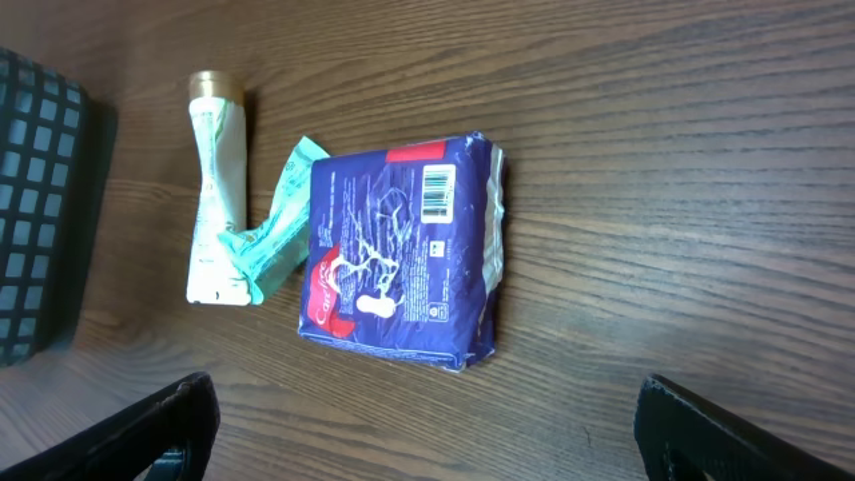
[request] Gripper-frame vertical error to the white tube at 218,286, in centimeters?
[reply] 11.4 cm down
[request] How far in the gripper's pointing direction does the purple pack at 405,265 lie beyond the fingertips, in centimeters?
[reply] Approx. 14.5 cm
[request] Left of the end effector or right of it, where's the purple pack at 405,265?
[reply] Left
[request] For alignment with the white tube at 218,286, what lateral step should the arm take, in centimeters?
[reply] 17.2 cm left
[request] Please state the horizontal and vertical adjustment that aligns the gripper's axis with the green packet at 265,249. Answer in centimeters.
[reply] 12.2 cm left and 7.3 cm down
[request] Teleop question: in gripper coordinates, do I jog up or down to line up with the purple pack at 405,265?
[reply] Down
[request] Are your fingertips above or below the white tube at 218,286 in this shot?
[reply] Below
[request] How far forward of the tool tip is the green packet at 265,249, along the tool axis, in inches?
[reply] Approx. 8.8 in
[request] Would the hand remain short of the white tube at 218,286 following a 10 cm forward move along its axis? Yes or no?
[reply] Yes
